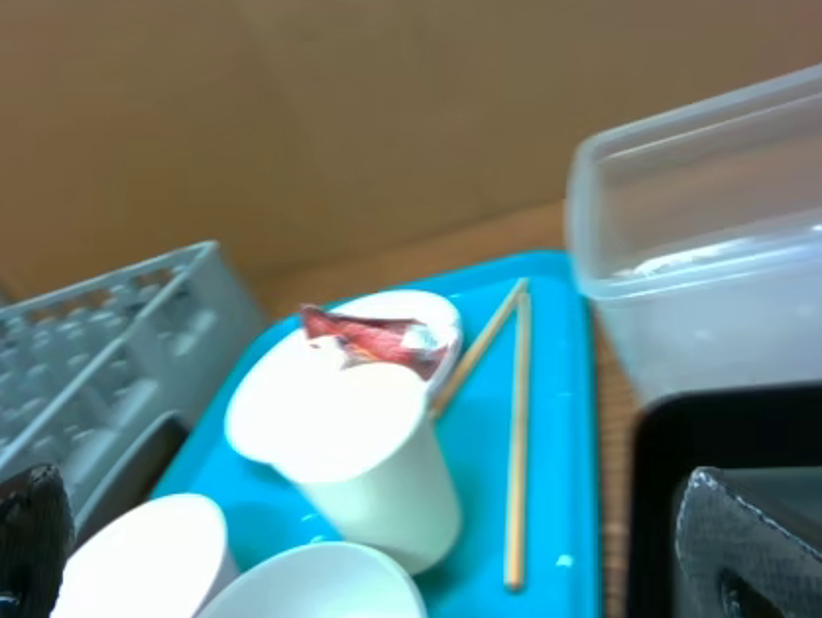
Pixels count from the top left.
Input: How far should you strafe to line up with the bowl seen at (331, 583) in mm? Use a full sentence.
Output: To be in line with the bowl seen at (331, 583), the fingertips should slide 19 mm left.
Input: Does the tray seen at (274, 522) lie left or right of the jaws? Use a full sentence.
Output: Relative to the gripper, the tray seen at (274, 522) is on the left.
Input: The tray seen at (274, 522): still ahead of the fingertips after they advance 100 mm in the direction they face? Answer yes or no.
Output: yes
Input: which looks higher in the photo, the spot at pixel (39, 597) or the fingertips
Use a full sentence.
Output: In the photo, the fingertips appear higher than the spot at pixel (39, 597).
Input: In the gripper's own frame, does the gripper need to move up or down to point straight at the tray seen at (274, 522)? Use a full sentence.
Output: In the end effector's frame, the vertical direction toward the tray seen at (274, 522) is down.
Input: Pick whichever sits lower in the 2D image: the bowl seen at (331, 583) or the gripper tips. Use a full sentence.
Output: The bowl seen at (331, 583) is lower in the 2D image.
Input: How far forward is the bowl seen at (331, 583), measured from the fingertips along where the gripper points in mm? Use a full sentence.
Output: The gripper's remaining advance to be level with the bowl seen at (331, 583) is 125 mm.
